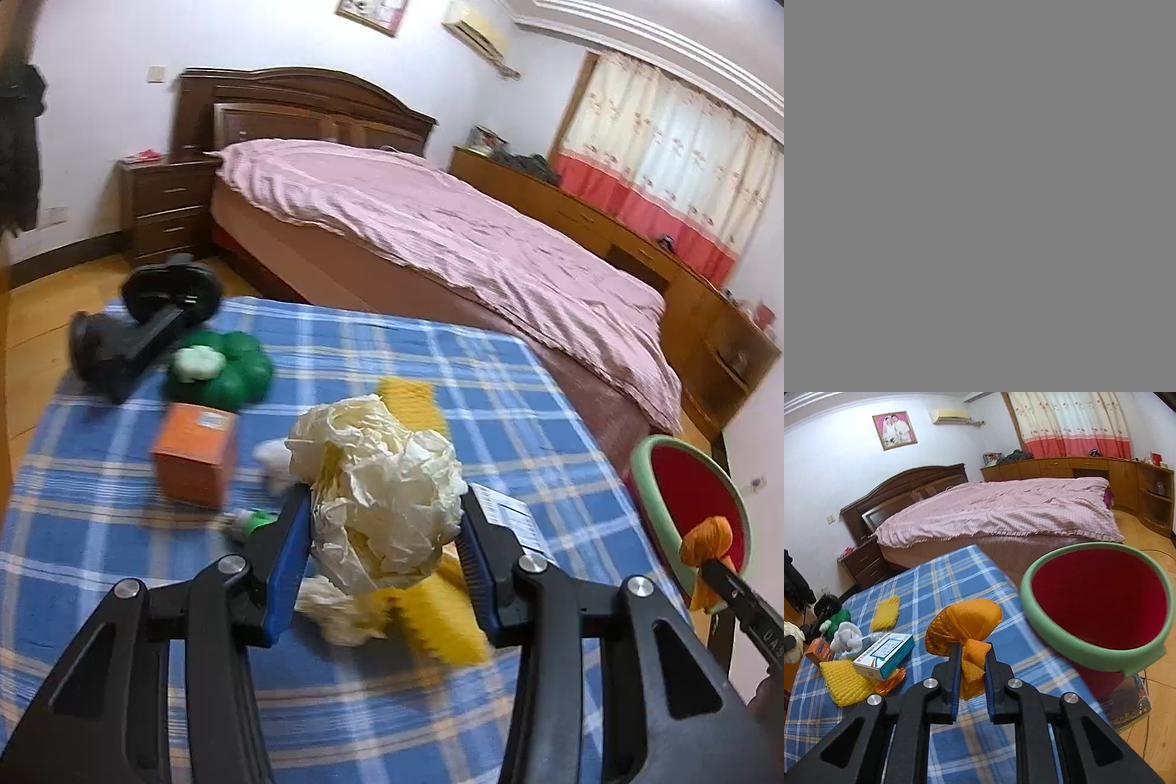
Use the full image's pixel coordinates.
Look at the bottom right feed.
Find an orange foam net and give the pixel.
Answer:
(962, 630)

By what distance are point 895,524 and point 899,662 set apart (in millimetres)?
1760

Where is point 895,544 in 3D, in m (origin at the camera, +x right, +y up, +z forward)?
(-0.703, 0.378, 1.418)

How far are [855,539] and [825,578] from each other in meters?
0.58

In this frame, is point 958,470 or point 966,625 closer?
point 966,625

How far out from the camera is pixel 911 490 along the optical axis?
2115mm

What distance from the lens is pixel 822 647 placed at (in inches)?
10.08

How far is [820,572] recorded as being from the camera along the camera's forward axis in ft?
4.82

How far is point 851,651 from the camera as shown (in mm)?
247

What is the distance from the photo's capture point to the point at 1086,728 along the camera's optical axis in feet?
0.15

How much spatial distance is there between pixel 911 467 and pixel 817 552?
65.54 inches

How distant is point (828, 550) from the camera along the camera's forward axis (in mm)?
1512

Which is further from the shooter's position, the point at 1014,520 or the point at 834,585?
the point at 834,585

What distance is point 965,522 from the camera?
99.8 cm

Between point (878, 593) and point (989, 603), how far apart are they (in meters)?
0.41

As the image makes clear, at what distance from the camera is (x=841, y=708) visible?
178mm

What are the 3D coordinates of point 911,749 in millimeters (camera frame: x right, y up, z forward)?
(-19, -46, 36)

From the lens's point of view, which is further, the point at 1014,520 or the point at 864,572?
the point at 864,572
